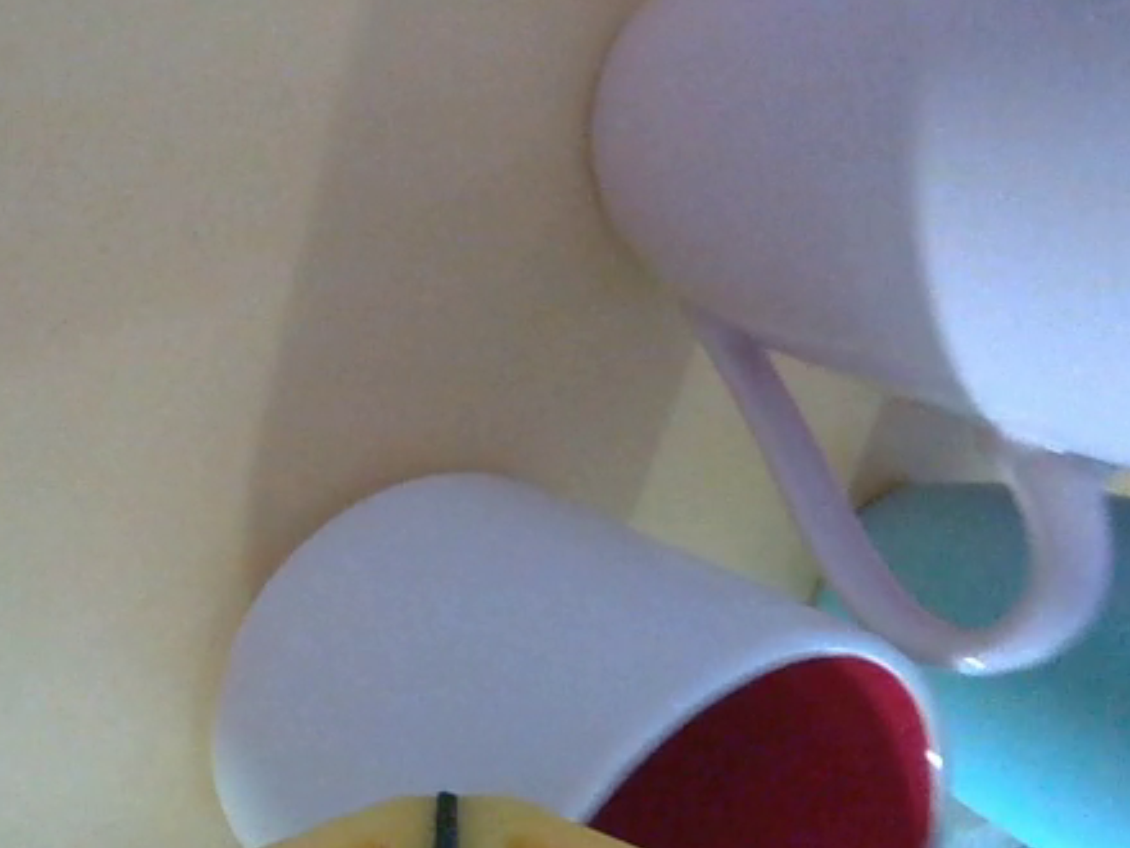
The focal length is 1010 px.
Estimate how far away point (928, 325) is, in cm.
12.0
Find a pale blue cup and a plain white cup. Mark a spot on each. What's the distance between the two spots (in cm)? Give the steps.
Pale blue cup: pixel (1113, 751), depth ≈ 18.2 cm
Plain white cup: pixel (473, 636), depth ≈ 12.8 cm
Offset across the image ≈ 12.3 cm
Depth offset = 18.2 − 12.8 = 5.4 cm
Distance = √(offset across the image² + depth offset²) = √(12.3² + 5.4²) = 13.4 cm
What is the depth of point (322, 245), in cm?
15.6
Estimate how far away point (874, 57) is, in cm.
11.7
